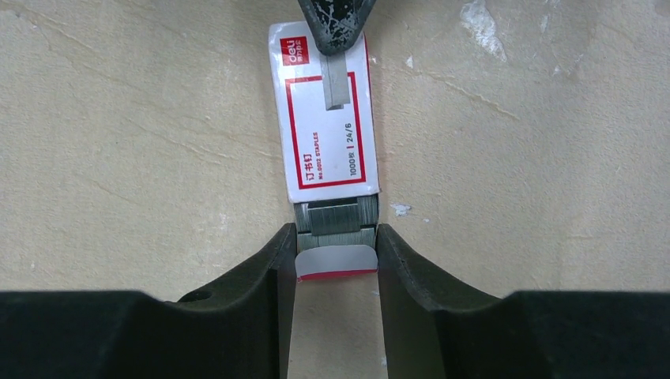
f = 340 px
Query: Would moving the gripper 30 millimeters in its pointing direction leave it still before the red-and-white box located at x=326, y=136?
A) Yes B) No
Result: B
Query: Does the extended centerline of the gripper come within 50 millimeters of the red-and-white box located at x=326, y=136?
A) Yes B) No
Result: A
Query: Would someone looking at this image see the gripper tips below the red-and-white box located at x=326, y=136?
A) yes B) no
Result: A
